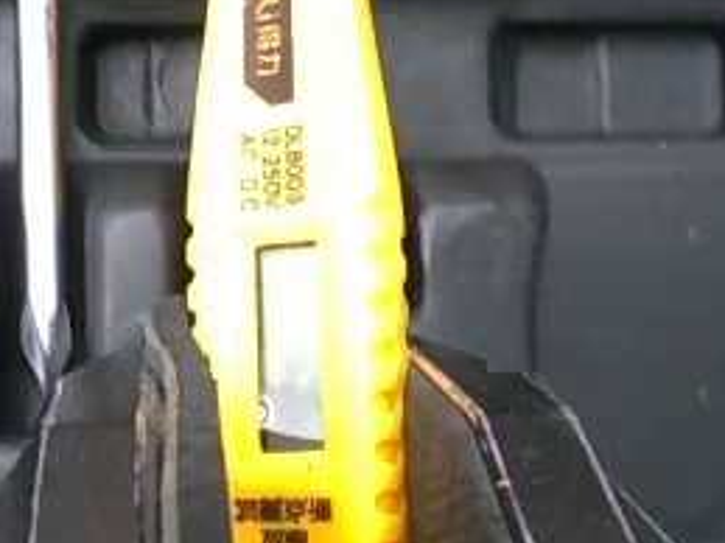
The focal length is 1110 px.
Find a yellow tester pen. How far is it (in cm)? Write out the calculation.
Position in the image: (295, 214)
Opposite edges: (191, 301), (401, 293)
Apparent span = √((401 − 191)² + (301 − 293)²) = 210 px
True span ≈ 1.8 cm
Distance from the camera = focal length × true span ÷ apparent span = 1110 × 1.8 ÷ 210 = 9.5 cm
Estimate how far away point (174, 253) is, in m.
0.105
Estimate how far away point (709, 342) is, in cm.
11.8
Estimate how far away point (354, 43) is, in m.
0.096
